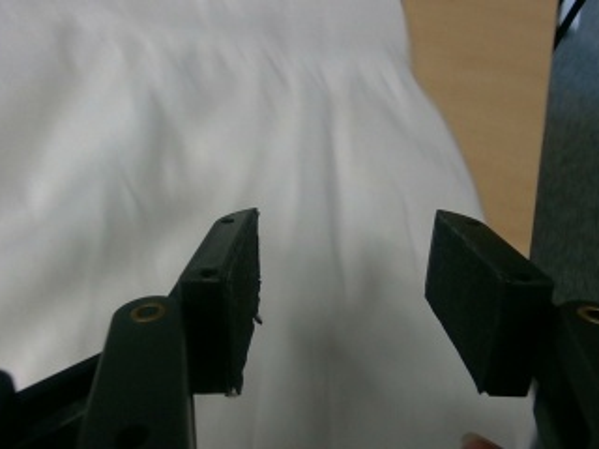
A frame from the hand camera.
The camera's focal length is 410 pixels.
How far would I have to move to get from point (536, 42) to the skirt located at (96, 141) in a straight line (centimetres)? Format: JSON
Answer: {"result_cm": 25.0}
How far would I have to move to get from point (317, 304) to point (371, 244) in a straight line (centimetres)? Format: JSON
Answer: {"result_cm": 3.4}
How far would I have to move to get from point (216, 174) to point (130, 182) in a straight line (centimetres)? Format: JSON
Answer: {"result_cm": 3.7}
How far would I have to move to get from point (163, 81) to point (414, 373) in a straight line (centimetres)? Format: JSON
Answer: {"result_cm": 17.8}
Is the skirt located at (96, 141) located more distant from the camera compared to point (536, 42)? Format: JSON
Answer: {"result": false}
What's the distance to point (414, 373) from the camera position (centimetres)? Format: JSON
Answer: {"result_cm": 14.5}
